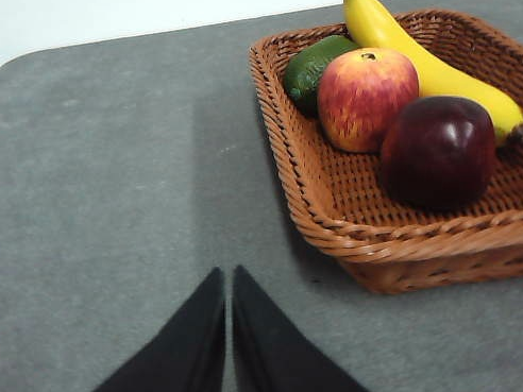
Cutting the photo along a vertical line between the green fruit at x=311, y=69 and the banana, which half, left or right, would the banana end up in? right
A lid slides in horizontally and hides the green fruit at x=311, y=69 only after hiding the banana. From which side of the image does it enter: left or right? right
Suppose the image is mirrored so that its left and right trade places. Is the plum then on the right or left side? left
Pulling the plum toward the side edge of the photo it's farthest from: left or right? left
